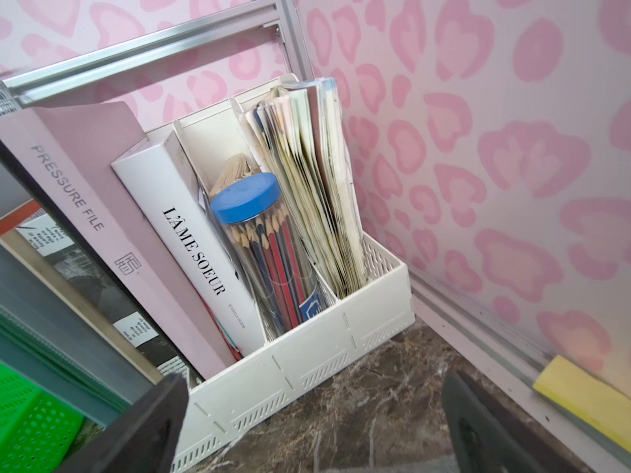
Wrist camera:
> Compute the depth of the point at 197,432 in camera coordinates. Tell me briefly.
The point at 197,432 sits 26.2 cm from the camera.
> How far apart are the blue-lidded pencil jar at 264,245 and the point at 206,82 in real space, point to point? Use a full sentence.
The estimated distance from the point at 206,82 to the blue-lidded pencil jar at 264,245 is 35.2 cm.
> Measure the point at 453,33 to the point at 81,338, straight line. Use a full sentence.
distance from the point at 453,33 to the point at 81,338 is roughly 41.9 cm
> Which one is deeper in the image, the blue-lidded pencil jar at 264,245 or the point at 211,64? Use a full sentence.
Of the point at 211,64 and the blue-lidded pencil jar at 264,245, the one farther from the camera is the point at 211,64.
> The point at 81,338 and the point at 453,33: which of them is farther from the lens? Use a full sentence.
Depth comparison of the point at 81,338 and the point at 453,33: the farther is the point at 453,33.
